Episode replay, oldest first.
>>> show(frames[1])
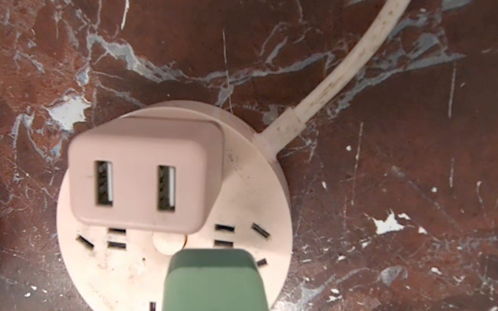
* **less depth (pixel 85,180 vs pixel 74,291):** pixel 85,180
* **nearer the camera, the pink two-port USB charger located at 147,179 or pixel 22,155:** the pink two-port USB charger located at 147,179
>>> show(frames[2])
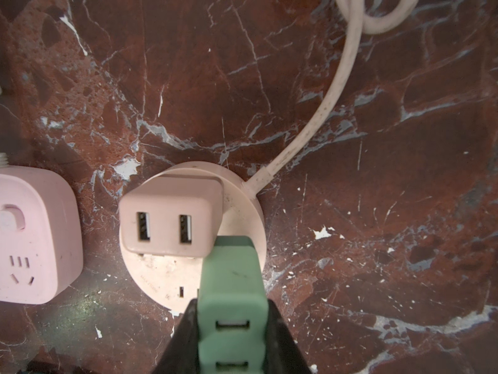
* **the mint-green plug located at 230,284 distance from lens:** 8 cm
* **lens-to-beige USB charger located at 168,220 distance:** 8 cm
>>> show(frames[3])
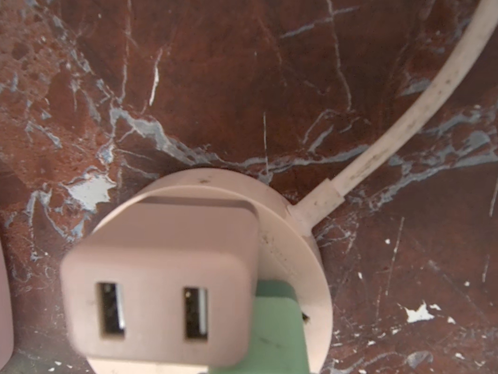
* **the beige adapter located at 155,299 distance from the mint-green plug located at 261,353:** 3 cm
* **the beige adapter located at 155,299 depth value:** 6 cm
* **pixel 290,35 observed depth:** 12 cm
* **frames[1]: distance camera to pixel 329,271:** 19 cm
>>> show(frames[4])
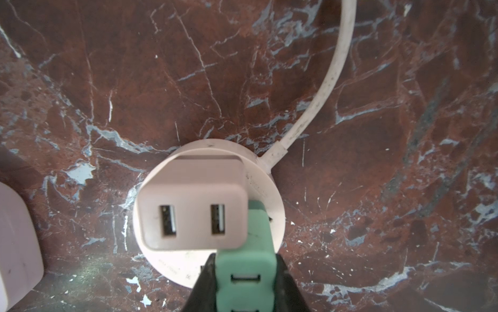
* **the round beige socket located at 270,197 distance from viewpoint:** 11 cm
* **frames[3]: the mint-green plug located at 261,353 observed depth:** 8 cm
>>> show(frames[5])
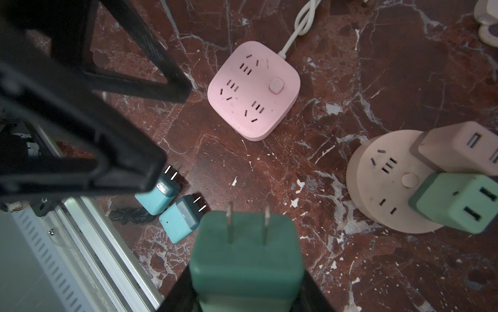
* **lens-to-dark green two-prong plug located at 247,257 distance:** 6 cm
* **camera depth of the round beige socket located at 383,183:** 19 cm
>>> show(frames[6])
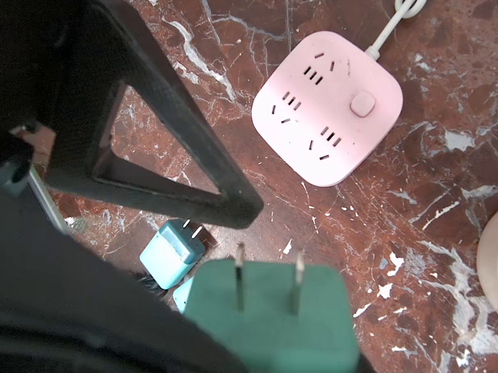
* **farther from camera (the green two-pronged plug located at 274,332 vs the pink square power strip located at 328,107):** the pink square power strip
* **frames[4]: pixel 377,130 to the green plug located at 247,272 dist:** 14 cm
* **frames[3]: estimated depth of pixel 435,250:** 13 cm
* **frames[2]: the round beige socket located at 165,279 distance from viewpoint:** 14 cm
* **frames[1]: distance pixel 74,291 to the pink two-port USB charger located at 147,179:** 13 cm
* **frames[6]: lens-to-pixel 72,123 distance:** 10 cm
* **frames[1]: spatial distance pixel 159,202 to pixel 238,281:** 3 cm
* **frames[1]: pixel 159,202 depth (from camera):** 11 cm
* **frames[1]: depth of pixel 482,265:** 18 cm
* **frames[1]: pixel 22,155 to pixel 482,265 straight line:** 22 cm
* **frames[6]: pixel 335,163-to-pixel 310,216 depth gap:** 3 cm
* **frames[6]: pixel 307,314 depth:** 7 cm
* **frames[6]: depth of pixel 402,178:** 22 cm
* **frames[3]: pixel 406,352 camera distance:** 15 cm
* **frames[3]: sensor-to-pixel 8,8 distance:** 13 cm
